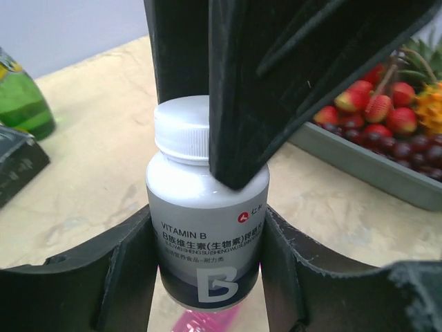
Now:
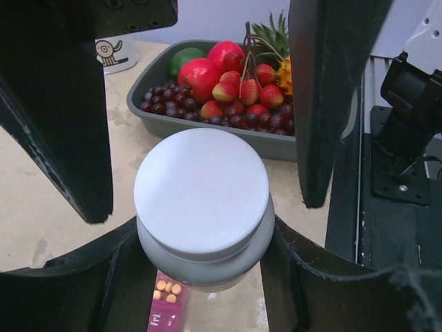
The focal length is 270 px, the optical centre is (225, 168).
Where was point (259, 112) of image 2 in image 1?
[381, 133]
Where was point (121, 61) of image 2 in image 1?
hidden
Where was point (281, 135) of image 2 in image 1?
[403, 167]
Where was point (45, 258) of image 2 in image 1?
[132, 203]
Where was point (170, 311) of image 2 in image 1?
hidden
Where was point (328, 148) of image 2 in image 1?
moved
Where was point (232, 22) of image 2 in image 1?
hidden
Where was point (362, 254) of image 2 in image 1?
out of view
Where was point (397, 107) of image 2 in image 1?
out of view
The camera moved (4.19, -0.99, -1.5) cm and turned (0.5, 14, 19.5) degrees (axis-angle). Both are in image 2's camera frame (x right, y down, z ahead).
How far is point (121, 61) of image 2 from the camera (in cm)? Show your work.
Same point in image 1: hidden, so can't triangulate
Depth by eye ≈ 58.1 cm
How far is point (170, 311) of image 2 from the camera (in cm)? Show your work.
Same point in image 1: hidden, so can't triangulate
Depth by eye ≈ 26.1 cm
